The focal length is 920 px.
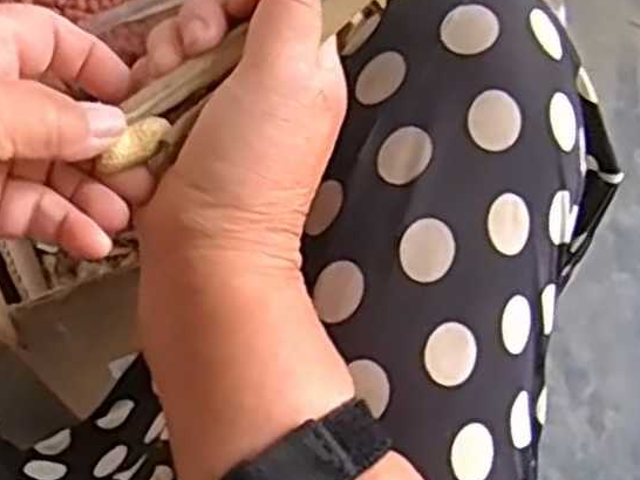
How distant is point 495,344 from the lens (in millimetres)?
350

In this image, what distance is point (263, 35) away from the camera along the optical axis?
311 mm

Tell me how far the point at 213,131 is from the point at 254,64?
2.7 centimetres

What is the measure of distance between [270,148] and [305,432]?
9.2 centimetres

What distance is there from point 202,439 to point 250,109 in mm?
108

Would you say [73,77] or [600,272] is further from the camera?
[600,272]

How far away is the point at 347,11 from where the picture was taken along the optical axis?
13.54 inches

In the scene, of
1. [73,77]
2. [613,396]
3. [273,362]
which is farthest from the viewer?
[613,396]

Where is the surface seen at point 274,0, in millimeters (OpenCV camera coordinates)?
(-16, -82, 315)

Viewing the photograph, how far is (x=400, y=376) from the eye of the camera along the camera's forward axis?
33.7cm

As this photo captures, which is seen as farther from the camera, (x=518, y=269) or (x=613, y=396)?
(x=613, y=396)

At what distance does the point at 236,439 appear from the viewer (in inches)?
11.14

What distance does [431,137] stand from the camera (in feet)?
1.181

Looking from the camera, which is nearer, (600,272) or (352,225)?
(352,225)

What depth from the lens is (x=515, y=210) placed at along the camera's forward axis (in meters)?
0.359

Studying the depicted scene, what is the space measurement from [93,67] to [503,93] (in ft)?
0.519

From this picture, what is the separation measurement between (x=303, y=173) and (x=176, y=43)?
0.067 meters

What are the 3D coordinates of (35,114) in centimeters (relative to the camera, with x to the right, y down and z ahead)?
(-8.7, -3.9, 27.8)

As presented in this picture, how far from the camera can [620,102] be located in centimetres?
95.5

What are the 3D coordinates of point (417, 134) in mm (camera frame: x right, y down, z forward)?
(38, -41, 361)

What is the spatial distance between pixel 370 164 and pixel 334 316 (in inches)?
2.46

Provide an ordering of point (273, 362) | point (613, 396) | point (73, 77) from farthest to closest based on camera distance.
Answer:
point (613, 396), point (73, 77), point (273, 362)

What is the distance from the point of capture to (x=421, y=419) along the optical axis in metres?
0.336
